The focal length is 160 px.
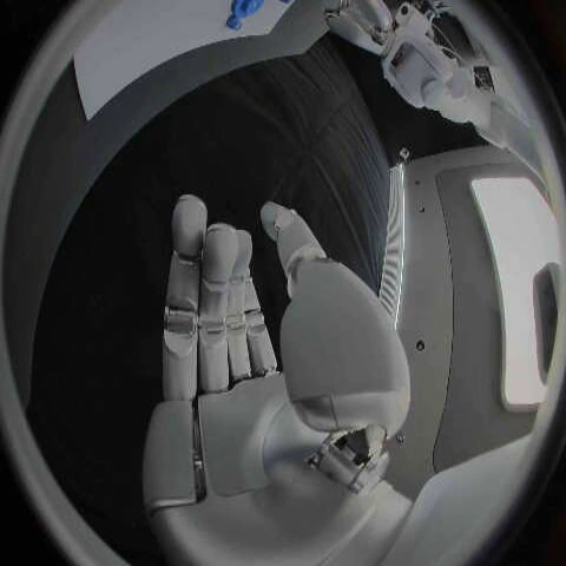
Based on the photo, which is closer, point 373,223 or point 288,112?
point 288,112

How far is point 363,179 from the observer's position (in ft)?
4.04

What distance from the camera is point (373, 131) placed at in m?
1.60

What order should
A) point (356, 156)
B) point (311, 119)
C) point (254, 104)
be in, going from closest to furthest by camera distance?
1. point (254, 104)
2. point (311, 119)
3. point (356, 156)

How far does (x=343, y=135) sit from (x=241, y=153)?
1.06 m

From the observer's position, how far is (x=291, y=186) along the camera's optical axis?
0.74 meters

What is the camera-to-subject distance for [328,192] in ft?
2.98

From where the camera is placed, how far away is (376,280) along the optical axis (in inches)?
51.41

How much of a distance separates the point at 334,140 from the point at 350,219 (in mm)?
510

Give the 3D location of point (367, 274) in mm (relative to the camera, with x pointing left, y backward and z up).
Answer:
(-731, -1187, 54)

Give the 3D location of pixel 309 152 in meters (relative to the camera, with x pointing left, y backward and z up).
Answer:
(-0.184, -0.815, 0.617)

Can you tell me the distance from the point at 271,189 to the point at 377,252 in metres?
1.20

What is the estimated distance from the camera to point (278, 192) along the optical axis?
692mm

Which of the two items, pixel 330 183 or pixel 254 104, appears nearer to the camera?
pixel 254 104

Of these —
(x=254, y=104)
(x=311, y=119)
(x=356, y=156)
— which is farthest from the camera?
(x=356, y=156)

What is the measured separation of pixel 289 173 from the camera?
0.73 metres

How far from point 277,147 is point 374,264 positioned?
3.721 feet

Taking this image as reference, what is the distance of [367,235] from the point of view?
1.21 meters

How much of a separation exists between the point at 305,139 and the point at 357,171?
2.171ft

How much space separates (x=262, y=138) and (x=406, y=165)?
264.8 cm

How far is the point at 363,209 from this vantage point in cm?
119.0

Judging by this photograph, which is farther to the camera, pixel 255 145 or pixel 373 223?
pixel 373 223

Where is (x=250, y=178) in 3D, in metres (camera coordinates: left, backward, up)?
(0.115, -0.598, 0.343)
